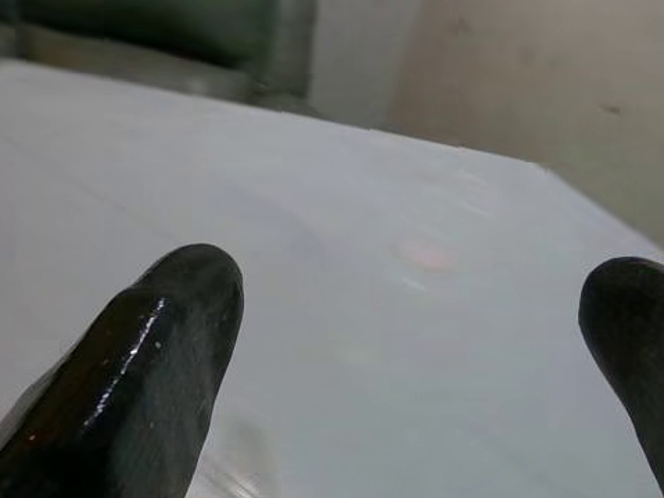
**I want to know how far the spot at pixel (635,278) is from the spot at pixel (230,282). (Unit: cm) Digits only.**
6.6

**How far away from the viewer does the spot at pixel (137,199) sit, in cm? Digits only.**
42.6

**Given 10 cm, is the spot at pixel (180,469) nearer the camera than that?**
Yes

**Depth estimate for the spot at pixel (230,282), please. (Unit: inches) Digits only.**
3.8

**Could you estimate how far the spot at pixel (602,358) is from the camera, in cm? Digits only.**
9.4

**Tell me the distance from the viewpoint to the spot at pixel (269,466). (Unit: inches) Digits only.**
9.1

